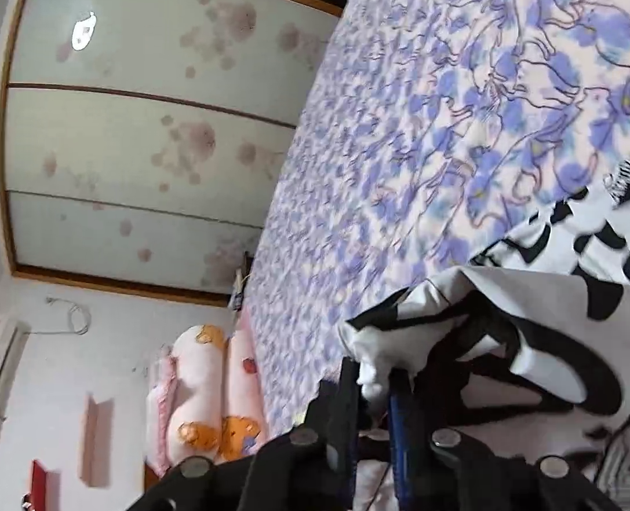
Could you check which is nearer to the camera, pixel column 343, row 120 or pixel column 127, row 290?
Pixel column 343, row 120

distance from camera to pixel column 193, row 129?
Roughly 1.83 m

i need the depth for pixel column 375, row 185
Roughly 0.65 m

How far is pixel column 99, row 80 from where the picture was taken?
Roughly 1.50 m

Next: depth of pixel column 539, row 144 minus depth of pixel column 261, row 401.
Roughly -0.96 m

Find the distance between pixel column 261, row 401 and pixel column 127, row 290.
Roughly 1.56 m

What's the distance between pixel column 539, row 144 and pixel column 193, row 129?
Roughly 1.88 m

